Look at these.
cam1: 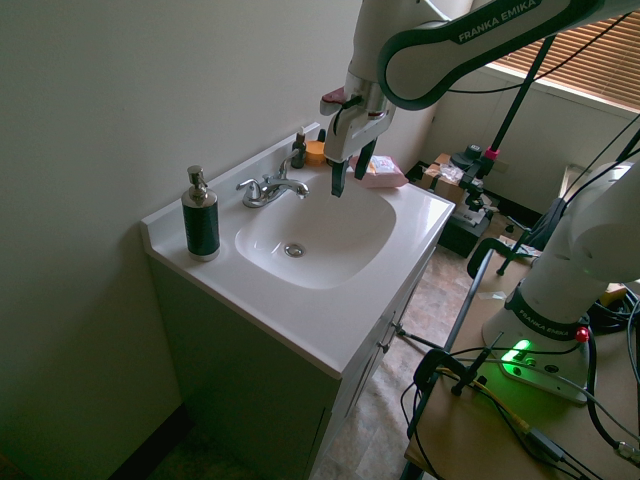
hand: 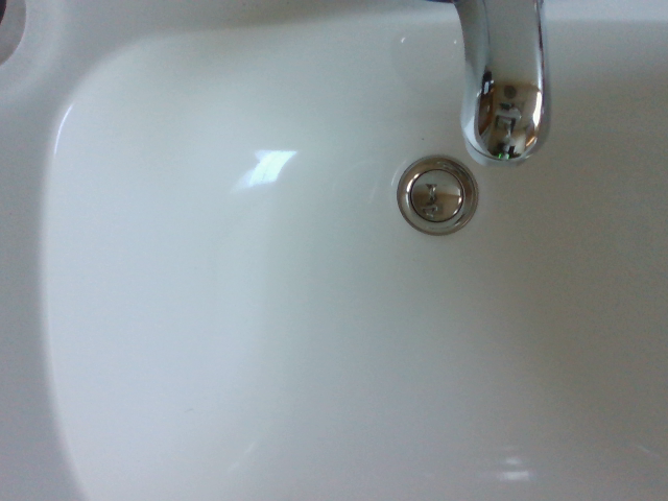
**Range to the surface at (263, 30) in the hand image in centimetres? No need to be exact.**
I'd say 30cm.

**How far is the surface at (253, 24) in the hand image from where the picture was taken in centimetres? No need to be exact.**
I'd estimate 30cm.

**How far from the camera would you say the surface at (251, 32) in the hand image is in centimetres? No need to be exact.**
I'd say 30cm.

